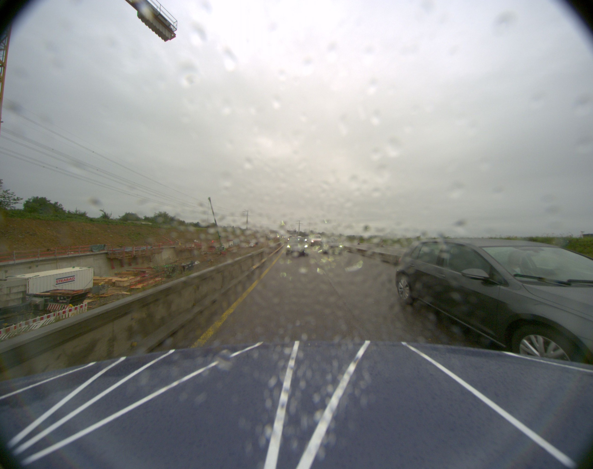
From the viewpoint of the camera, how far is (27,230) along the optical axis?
31.7m

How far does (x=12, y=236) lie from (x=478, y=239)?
206ft

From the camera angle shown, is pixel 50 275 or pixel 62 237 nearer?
pixel 50 275

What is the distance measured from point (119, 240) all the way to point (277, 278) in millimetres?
51154

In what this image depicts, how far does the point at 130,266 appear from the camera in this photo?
133ft

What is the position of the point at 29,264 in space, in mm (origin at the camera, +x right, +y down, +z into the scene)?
(-33266, 3414, 25838)

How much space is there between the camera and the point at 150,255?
46.0 m

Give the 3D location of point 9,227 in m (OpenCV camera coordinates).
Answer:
(-41.98, -1.32, 30.30)

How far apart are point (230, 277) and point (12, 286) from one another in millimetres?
20912

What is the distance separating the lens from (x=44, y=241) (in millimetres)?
31690

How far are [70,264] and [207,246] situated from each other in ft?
152

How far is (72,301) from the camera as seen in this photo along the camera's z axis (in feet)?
63.2

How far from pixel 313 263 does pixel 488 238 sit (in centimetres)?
2480

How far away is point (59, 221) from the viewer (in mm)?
38379

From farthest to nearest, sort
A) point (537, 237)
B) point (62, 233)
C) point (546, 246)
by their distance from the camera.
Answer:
point (62, 233) → point (537, 237) → point (546, 246)

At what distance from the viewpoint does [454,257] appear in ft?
11.1

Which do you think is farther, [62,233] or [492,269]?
[62,233]

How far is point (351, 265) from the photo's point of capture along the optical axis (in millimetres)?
11478

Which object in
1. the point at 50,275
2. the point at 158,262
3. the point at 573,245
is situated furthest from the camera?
the point at 158,262

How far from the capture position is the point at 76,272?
24065mm

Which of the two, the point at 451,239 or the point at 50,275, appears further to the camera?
the point at 451,239

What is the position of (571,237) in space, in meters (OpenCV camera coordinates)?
(25.18, 0.03, 19.12)

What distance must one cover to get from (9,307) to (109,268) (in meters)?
24.2
